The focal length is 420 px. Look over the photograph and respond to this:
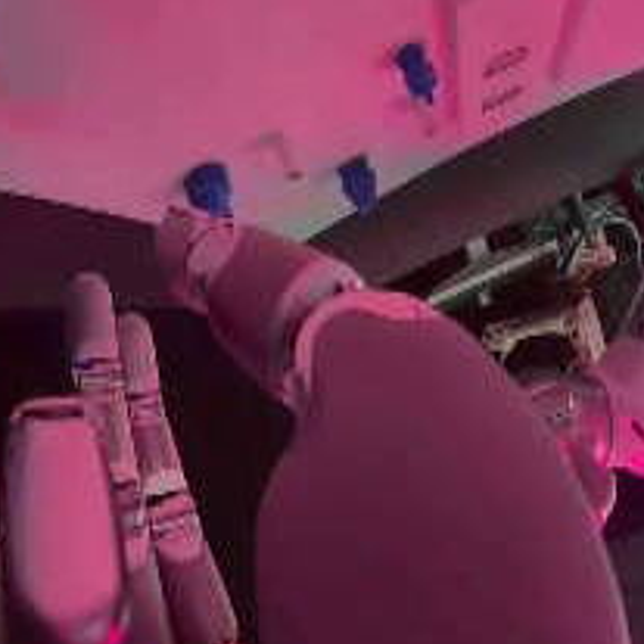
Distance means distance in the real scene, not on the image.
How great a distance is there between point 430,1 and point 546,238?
158.0cm

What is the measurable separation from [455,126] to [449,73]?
0.200 feet

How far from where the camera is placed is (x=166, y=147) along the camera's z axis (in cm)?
16.5

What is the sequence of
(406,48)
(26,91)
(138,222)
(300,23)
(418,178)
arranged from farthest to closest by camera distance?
(418,178) → (138,222) → (406,48) → (300,23) → (26,91)

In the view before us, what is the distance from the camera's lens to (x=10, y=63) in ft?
0.30

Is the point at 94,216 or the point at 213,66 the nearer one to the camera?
the point at 213,66

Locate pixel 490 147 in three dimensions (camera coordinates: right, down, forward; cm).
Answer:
(13.3, -11.2, 31.9)

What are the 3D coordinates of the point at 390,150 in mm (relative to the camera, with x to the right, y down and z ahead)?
(44, -86, 260)

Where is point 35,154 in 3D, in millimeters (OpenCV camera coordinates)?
(-99, -53, 126)

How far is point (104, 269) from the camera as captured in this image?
0.24 meters

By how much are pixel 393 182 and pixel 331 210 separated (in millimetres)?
49

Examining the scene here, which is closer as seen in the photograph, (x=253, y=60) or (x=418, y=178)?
(x=253, y=60)

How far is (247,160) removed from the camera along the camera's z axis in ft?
0.67

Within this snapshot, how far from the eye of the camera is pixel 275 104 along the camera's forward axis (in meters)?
0.17

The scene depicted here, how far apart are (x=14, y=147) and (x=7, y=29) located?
0.147 feet

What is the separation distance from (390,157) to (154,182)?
0.15 metres

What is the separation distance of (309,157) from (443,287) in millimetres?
1629

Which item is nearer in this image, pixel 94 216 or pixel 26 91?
pixel 26 91

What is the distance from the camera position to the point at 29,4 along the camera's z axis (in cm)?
8.1

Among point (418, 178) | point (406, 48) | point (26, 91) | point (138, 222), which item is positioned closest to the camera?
point (26, 91)

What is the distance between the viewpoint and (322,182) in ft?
0.86

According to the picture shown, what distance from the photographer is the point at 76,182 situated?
15.2 centimetres

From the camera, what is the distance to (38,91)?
0.10 m
